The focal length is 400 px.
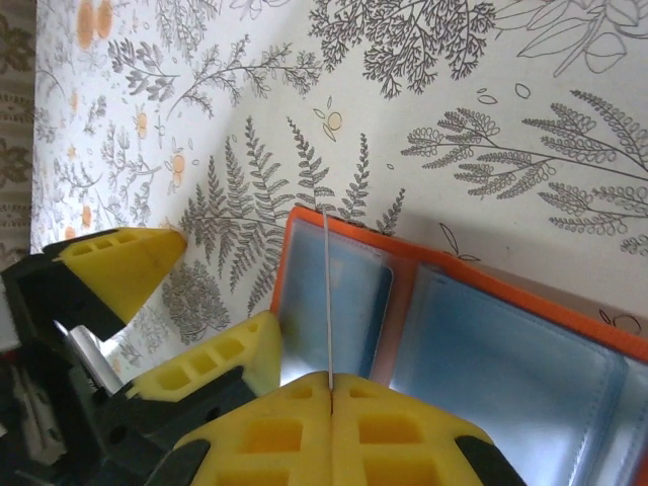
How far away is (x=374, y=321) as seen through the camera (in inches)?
5.77

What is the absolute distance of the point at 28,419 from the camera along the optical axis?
0.464ft

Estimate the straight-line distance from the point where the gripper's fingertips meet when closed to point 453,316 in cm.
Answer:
5.3

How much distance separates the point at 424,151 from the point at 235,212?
0.111m

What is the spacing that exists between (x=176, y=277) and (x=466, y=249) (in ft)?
0.629

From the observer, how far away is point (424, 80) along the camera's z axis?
0.136 m

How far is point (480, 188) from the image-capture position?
12.6 cm

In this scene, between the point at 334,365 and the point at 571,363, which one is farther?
the point at 334,365

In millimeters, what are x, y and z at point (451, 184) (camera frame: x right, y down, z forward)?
(42, -19, 132)

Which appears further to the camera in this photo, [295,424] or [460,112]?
[460,112]

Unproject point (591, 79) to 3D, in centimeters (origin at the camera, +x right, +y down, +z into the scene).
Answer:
(7.1, -4.4, 10.5)

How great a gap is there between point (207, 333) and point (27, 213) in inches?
18.43

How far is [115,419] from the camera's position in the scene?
129mm

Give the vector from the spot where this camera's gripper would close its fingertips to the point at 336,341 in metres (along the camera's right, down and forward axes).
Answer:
(0.003, 0.004, 0.064)

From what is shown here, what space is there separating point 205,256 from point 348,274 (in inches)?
4.42

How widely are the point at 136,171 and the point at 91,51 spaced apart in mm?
128

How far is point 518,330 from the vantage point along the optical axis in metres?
0.114

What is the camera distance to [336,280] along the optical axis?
0.518 ft

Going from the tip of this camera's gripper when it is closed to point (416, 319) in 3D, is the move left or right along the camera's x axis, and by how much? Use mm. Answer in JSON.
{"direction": "right", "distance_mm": 30}

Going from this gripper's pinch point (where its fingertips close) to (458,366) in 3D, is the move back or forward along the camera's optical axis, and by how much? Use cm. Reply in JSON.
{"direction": "forward", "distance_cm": 3.3}

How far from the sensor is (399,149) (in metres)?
0.144

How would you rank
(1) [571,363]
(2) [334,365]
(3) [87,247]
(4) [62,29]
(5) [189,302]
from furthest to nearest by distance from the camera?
(4) [62,29] → (5) [189,302] → (3) [87,247] → (2) [334,365] → (1) [571,363]

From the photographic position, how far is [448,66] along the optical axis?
0.130 meters

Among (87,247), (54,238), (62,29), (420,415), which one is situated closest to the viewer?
(420,415)

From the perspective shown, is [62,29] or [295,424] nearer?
[295,424]

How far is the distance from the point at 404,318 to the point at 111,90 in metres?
0.293

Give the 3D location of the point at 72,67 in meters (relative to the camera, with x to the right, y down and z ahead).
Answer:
(-0.232, -0.160, 0.356)
